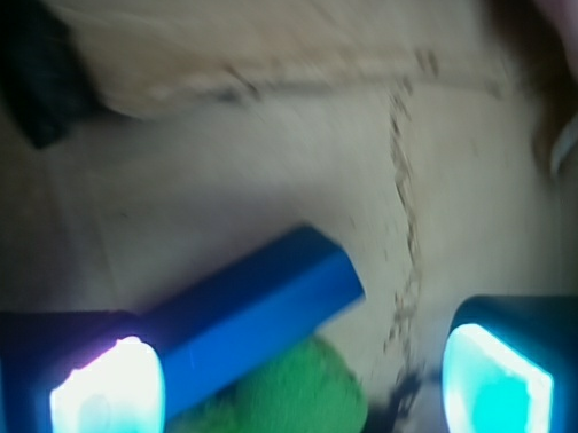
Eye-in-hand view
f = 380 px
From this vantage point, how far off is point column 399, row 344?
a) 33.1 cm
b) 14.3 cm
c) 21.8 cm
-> b)
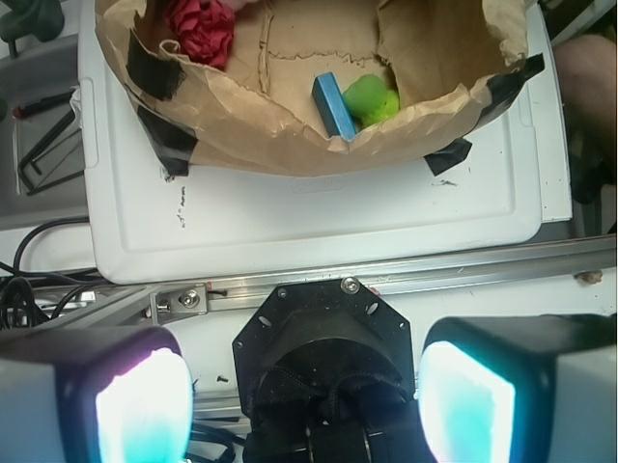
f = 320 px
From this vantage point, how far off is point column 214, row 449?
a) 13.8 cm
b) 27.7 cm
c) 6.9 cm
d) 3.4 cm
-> b)
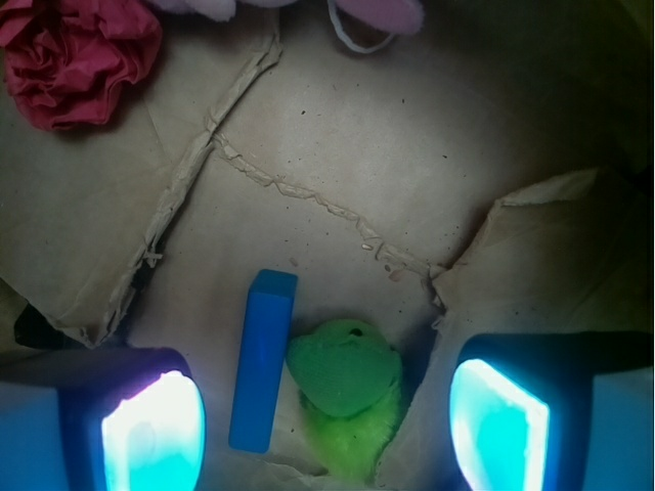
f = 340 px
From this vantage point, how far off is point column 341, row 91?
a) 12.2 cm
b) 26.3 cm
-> a)
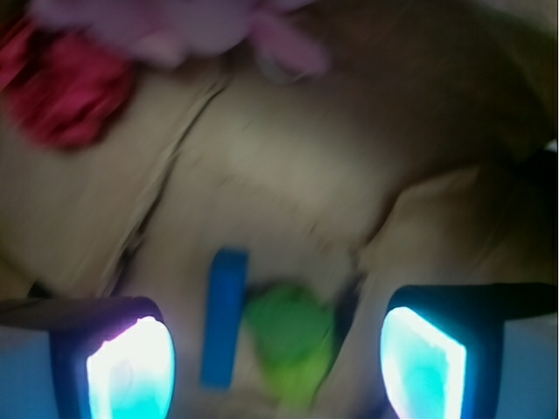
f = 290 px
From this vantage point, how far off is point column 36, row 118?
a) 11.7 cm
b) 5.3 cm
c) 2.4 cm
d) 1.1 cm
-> a)
